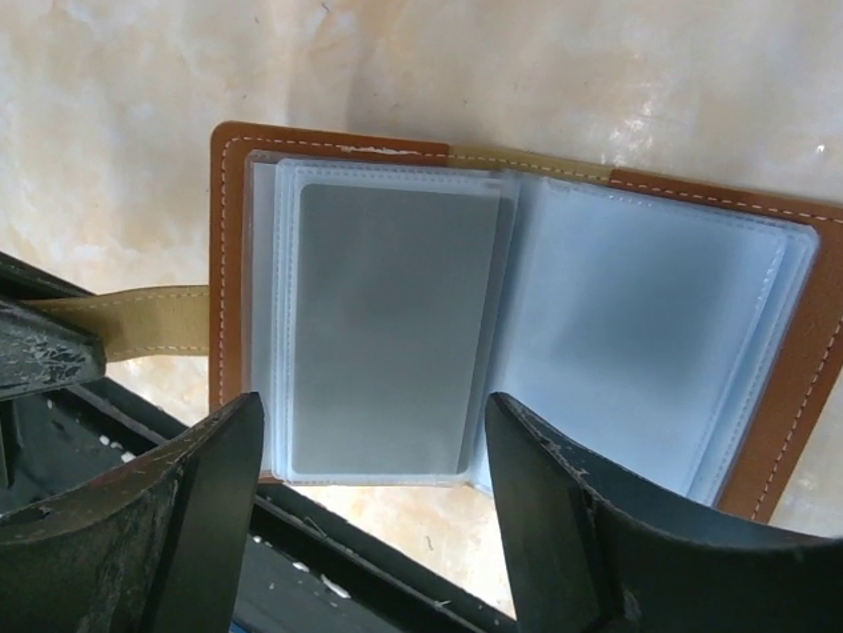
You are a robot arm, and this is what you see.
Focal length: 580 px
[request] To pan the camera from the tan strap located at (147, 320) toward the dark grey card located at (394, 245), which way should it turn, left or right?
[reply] right
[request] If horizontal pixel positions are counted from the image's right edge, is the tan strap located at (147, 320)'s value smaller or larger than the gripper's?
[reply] larger
